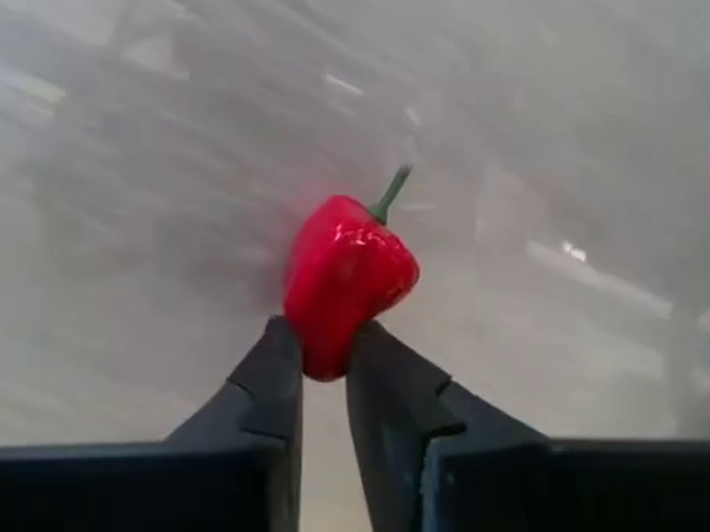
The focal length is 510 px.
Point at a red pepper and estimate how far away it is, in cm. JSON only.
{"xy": [355, 266], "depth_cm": 9.7}
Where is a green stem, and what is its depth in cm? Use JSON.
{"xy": [386, 202], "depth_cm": 11.4}
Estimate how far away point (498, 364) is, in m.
0.132
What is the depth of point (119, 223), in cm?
11.2
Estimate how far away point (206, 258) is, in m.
0.116
